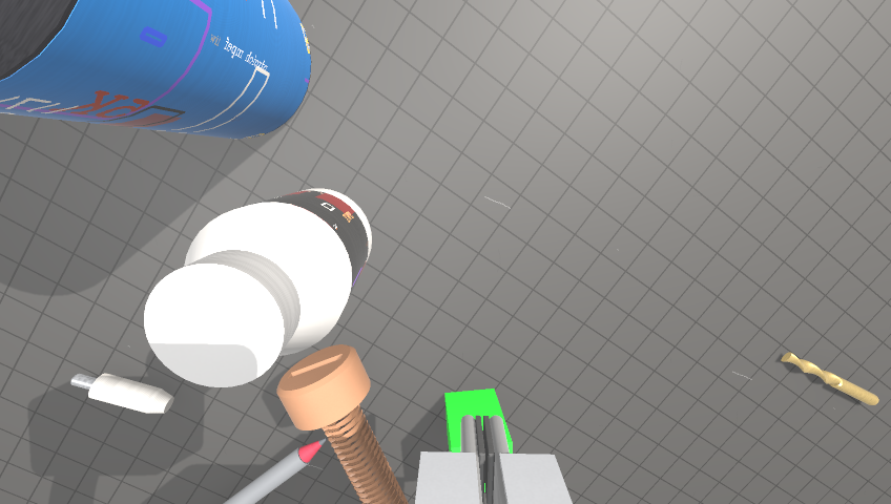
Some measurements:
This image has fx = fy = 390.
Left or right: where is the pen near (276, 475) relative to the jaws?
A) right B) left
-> B)
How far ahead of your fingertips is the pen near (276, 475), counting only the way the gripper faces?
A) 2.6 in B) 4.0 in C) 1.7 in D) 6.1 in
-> A)
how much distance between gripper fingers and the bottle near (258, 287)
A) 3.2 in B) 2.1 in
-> A)
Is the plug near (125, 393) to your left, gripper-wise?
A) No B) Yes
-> B)
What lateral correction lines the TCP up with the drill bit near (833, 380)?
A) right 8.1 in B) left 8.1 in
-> A)
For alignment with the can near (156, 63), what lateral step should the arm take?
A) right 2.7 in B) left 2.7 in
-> B)
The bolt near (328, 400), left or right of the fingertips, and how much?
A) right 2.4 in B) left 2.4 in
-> B)
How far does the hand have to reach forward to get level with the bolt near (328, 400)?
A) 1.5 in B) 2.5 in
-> A)
